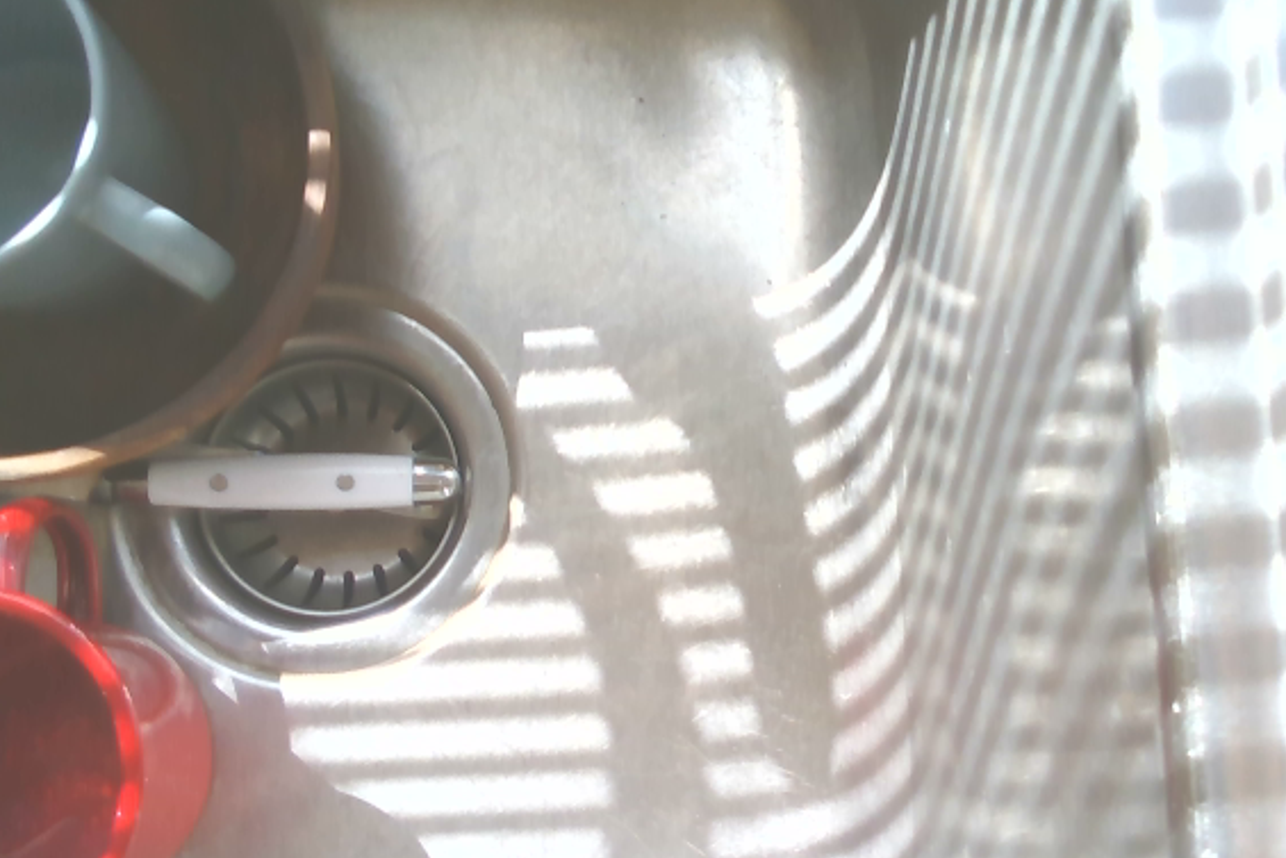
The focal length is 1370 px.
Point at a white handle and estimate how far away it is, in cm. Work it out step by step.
Location: (278, 483)
Endpoints: (144, 479), (458, 483)
Size in the image = √((458 − 144)² + (483 − 479)²) = 314 px
Physical size ≈ 8.7 cm
Distance = focal length × physical size ÷ size in the image = 1370 × 8.7 ÷ 314 = 38.0 cm
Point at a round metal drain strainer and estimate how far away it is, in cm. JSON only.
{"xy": [335, 579], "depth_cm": 42.3}
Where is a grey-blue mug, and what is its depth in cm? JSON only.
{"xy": [105, 205], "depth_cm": 31.7}
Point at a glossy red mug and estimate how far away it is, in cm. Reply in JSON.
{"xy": [162, 761], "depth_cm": 33.9}
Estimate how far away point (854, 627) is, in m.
0.390
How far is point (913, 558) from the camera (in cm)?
38.5
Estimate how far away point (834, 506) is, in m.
0.393
